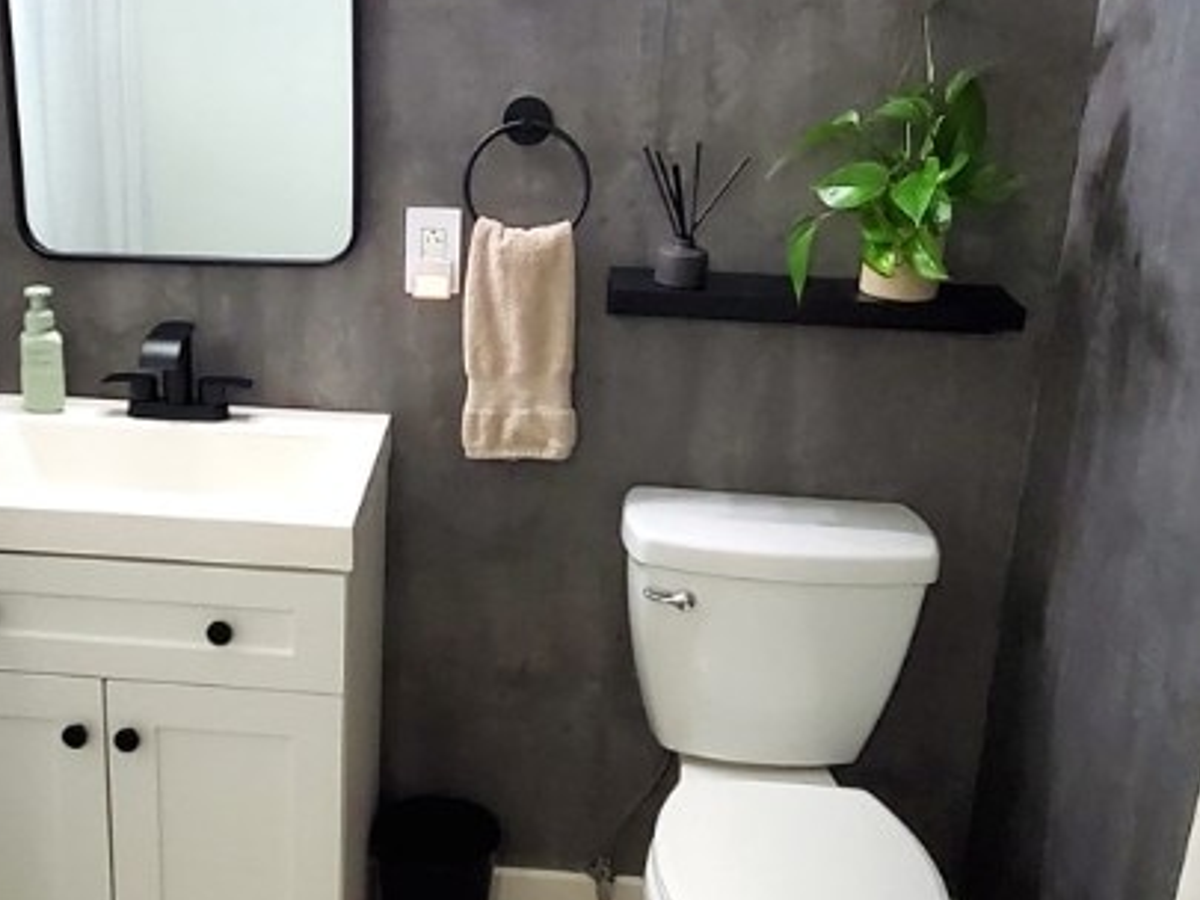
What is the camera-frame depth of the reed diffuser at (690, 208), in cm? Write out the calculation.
Edge pixels: (696, 142), (696, 290)
True size across the line of sight ≈ 21.9 cm
Apparent size = 290 − 142 = 148 px
Focal length ≈ 1330 px
Distance from the camera = focal length × true size / apparent size = 1330 × 21.9 / 148 = 196.8 cm
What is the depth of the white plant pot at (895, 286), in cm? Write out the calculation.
Edge pixels: (857, 280), (938, 291)
True size across the line of sight ≈ 11.3 cm
Apparent size = √((938 − 857)² + (291 − 280)²) = 82 px
Distance from the camera = focal length × true size / apparent size = 1330 × 11.3 / 82 = 183.3 cm
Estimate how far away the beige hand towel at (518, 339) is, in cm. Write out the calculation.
Edge pixels: (520, 226), (517, 461)
True size across the line of sight ≈ 35.7 cm
Apparent size = √((520 − 517)² + (461 − 226)²) = 235 px
Distance from the camera = focal length × true size / apparent size = 1330 × 35.7 / 235 = 202.0 cm
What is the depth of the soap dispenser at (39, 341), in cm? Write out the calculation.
Edge pixels: (38, 283), (44, 413)
True size across the line of sight ≈ 20.1 cm
Apparent size = √((44 − 38)² + (413 − 283)²) = 130 px
Distance from the camera = focal length × true size / apparent size = 1330 × 20.1 / 130 = 205.6 cm
